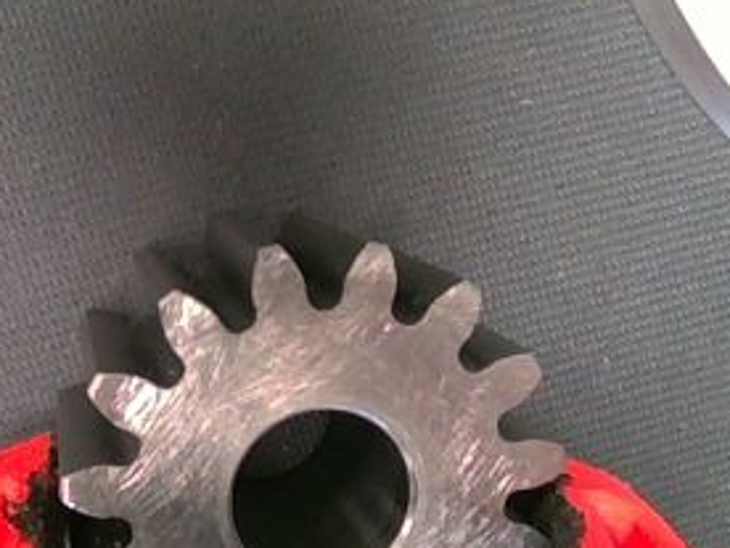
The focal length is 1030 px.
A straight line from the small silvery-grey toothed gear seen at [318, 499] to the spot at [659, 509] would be 4.7 cm long.
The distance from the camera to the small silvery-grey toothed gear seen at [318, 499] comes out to 9.7 cm.
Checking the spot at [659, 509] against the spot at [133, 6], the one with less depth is the spot at [133, 6].
